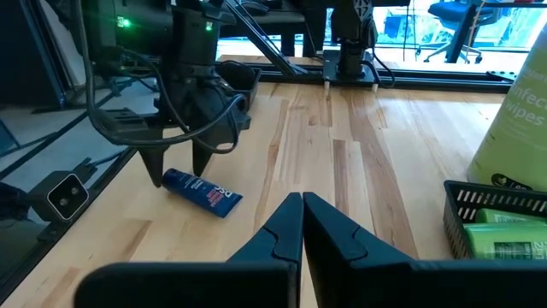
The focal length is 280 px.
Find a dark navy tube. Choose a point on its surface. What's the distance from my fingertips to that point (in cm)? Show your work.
Where the fingertips would meet: pixel (305, 201), depth ≈ 10.9 cm
Dark navy tube: pixel (208, 195), depth ≈ 34.9 cm
Forward = object depth - fingertip depth = 34.9 - 10.9 = 24.0 cm
Right of the fingertips ≈ -9.9 cm
Down from the fingertips ≈ 3.3 cm
Total distance = sqrt(forward^2 + right^2 + down^2) = sqrt(24.0^2 + (-9.9)^2 + 3.3^2) = 26.2 cm
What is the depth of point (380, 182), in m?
0.39
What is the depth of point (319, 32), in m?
0.94
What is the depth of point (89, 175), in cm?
36.2
